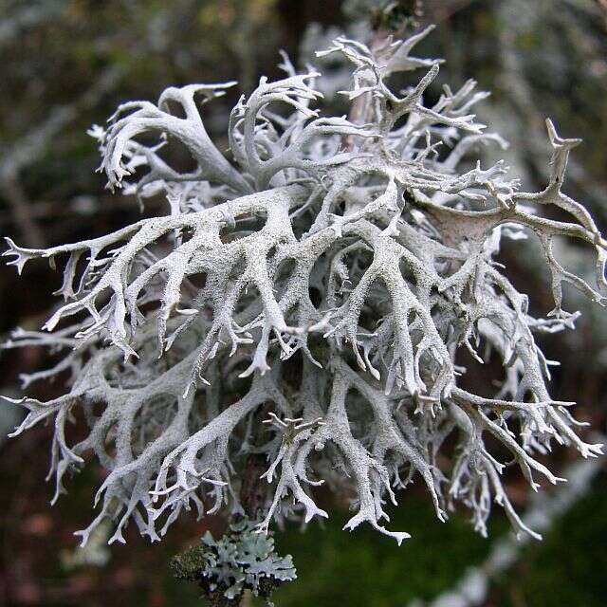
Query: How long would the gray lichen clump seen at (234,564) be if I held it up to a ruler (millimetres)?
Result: Roughly 19 mm at its longest.
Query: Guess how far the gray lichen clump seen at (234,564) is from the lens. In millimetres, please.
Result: I'd say 167 mm.
